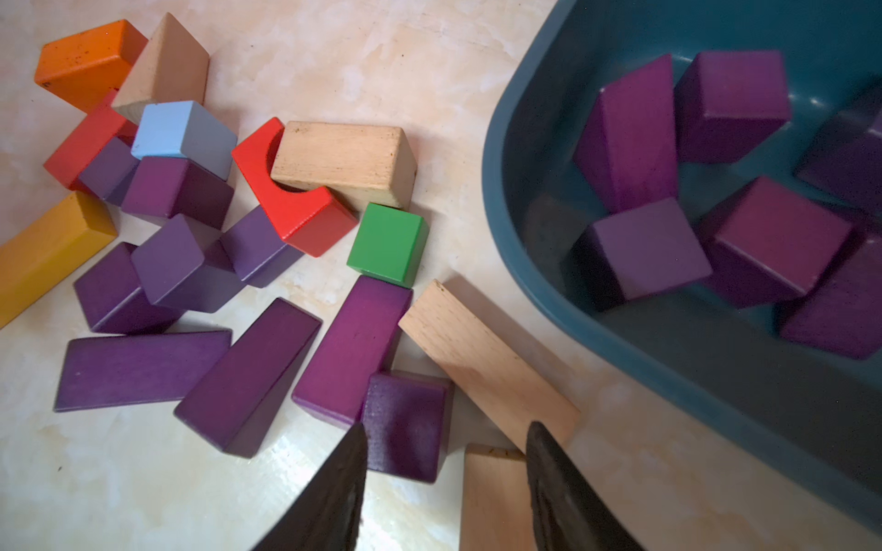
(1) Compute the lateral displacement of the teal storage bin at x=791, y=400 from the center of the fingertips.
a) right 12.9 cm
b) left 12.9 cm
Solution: a
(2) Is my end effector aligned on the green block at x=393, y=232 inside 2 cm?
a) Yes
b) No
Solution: b
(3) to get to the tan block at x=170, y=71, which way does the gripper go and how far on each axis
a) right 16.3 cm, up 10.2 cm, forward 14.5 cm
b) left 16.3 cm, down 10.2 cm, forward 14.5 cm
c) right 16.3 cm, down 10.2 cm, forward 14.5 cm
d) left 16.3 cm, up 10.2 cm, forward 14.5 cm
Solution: d
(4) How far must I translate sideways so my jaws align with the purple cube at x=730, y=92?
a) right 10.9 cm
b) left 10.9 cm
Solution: a
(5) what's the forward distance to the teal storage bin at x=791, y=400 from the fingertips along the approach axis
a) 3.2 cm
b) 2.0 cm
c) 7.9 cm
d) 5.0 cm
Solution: b
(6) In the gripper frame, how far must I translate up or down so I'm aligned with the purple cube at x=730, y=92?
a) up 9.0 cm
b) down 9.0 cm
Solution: a
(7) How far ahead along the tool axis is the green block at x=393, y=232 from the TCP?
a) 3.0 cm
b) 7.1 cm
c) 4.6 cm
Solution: b
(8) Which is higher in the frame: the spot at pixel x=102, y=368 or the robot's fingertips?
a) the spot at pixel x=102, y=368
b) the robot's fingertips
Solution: a
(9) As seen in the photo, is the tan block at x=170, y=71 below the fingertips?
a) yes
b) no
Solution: b
